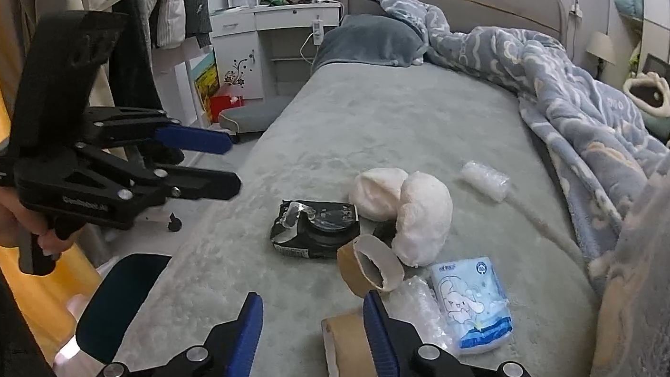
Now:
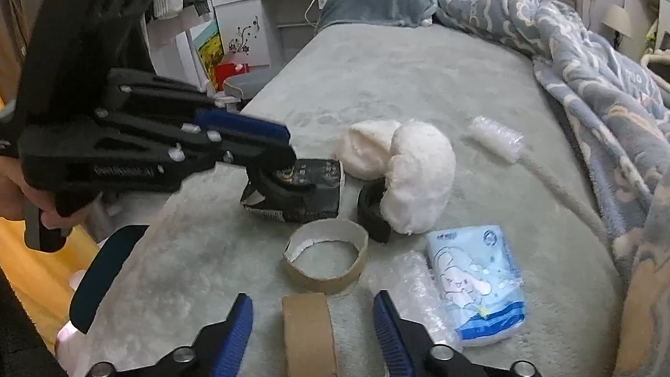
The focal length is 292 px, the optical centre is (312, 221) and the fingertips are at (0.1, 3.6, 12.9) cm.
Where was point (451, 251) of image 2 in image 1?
[451, 279]
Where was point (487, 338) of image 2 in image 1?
[482, 346]
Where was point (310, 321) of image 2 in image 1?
[351, 334]
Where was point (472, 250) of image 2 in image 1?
[467, 278]
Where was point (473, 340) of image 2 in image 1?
[471, 348]
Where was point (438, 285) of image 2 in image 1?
[441, 305]
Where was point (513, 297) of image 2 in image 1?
[502, 314]
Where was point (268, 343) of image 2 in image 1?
[305, 358]
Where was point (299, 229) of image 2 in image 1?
[323, 264]
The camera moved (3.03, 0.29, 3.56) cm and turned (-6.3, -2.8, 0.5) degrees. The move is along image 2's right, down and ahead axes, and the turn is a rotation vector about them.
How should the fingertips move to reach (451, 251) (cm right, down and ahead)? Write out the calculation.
Same point in image 1: (451, 279)
Lens distortion: too large to triangulate
Estimated depth ≈ 16.1 cm
Right of the camera ≈ 8.3 cm
Down from the camera ≈ 1.8 cm
From the fingertips = (right, down, depth) − fingertips = (8.3, 1.8, 16.1) − (0.1, 3.6, 12.9) = (8.2, -1.8, 3.2) cm
Is that point where the fingertips would close? no
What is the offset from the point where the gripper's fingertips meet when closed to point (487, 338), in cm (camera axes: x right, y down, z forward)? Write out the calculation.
Same point in image 1: (482, 346)
Lens distortion: too large to triangulate
Estimated depth ≈ 12.8 cm
Right of the camera ≈ 9.4 cm
Down from the camera ≈ 6.3 cm
From the fingertips = (right, down, depth) − fingertips = (9.4, 6.3, 12.8) − (0.1, 3.6, 12.9) = (9.3, 2.7, -0.1) cm
Is that point where the fingertips would close? no
